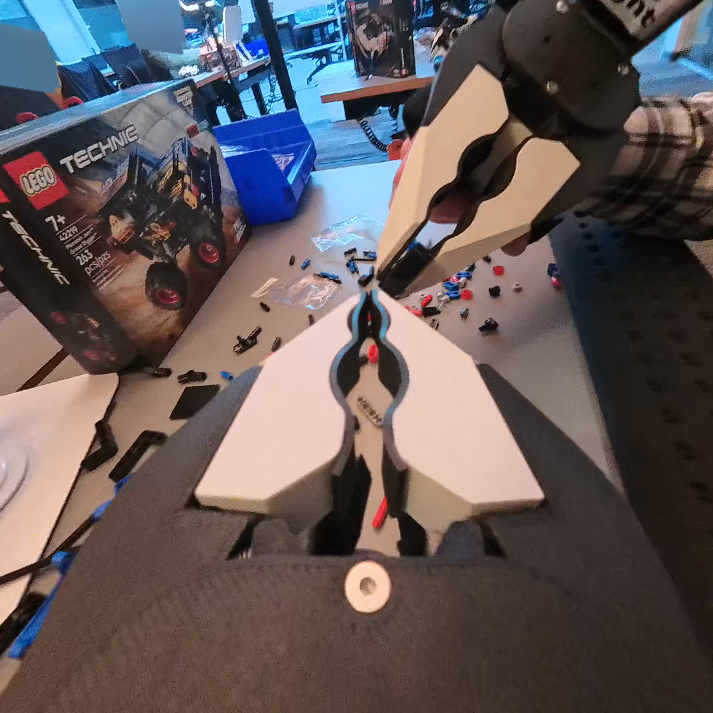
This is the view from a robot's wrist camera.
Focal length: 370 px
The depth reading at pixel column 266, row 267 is 44.6cm.
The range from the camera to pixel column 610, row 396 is 22.3cm.
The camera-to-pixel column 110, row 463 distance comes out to 29.1cm.
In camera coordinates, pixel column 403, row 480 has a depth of 7.1cm.
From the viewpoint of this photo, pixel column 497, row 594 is 5.0cm away.
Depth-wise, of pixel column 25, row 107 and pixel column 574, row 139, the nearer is pixel column 574, row 139.
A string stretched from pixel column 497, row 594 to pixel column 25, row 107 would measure 355.2cm.
